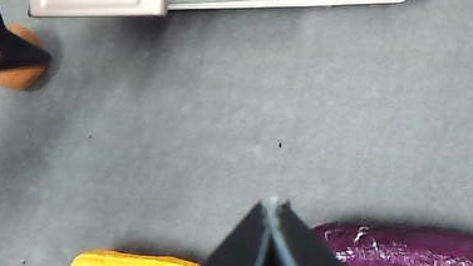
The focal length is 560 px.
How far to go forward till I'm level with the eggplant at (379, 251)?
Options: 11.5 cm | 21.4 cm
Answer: 21.4 cm
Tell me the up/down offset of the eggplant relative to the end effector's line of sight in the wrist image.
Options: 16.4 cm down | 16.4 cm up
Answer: 16.4 cm down
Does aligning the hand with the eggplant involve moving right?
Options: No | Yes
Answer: Yes
